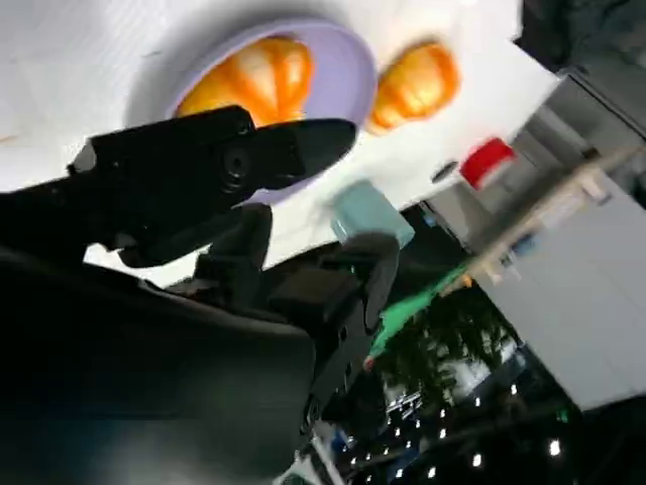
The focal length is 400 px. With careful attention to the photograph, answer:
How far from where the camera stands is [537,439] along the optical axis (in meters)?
4.23

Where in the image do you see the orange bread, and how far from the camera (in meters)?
(414, 83), 0.350 meters

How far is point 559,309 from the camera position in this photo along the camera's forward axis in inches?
94.87

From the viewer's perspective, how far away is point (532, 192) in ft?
6.95

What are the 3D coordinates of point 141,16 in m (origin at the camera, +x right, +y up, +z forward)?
(-0.093, 0.118, 0.200)

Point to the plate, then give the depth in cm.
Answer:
(348,71), 31.2 cm

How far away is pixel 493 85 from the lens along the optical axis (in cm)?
53.1

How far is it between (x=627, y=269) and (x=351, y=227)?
7.074ft

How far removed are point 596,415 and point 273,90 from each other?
16.233ft

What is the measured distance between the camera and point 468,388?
452.2cm

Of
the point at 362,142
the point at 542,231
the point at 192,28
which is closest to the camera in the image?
the point at 192,28

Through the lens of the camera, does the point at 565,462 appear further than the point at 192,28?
Yes

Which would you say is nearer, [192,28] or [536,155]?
[192,28]

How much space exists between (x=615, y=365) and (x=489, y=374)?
2323 mm

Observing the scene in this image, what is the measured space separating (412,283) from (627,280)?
1666mm

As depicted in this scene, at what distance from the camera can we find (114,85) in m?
0.22

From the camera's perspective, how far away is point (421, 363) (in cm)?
407.1

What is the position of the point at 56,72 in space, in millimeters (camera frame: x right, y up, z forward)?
(-134, 88, 196)

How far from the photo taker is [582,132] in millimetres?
1883
